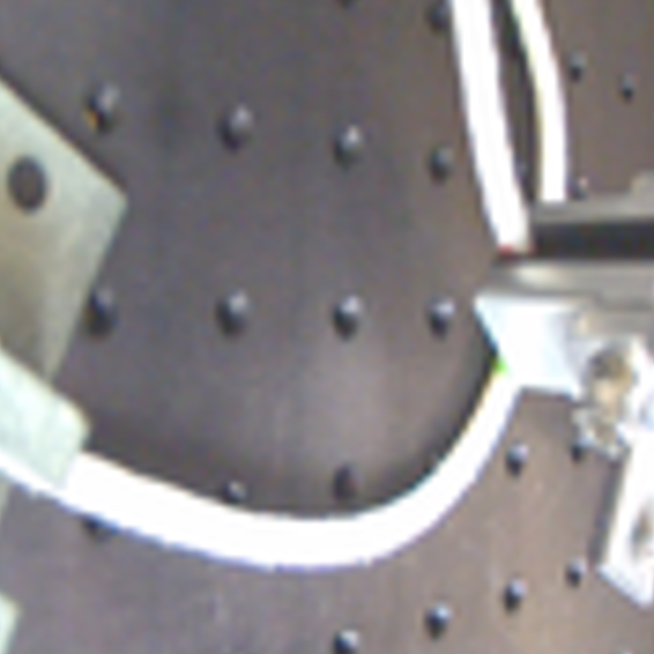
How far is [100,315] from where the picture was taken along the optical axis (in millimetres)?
124

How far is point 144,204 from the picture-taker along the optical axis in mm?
126

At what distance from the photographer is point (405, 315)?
0.519 feet

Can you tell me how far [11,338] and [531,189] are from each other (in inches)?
4.74

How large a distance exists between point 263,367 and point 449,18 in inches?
2.85

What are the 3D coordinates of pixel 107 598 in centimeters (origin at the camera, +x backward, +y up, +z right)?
(-12.2, -3.3, -3.5)

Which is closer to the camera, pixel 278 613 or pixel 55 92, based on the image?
pixel 55 92

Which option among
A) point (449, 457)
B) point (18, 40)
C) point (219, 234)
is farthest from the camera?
point (449, 457)

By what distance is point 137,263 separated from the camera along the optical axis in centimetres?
12.6

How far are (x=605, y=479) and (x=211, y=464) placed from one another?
0.115 m

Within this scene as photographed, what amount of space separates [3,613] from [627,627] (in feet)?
0.581

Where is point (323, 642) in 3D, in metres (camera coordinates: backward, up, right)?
(-0.147, -0.045, -0.001)

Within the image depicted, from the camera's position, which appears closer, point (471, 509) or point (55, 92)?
point (55, 92)

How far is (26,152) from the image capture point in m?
0.112

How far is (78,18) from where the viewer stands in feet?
0.390

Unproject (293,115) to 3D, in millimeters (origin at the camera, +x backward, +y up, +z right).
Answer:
(-143, 29, -6)

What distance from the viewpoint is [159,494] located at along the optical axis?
120mm

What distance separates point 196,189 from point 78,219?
0.023 m

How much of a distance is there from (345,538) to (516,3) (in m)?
0.102

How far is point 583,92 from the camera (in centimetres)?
19.4

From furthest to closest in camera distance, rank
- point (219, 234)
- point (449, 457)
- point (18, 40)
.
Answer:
1. point (449, 457)
2. point (219, 234)
3. point (18, 40)

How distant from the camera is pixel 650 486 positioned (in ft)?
0.680

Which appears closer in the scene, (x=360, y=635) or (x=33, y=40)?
(x=33, y=40)
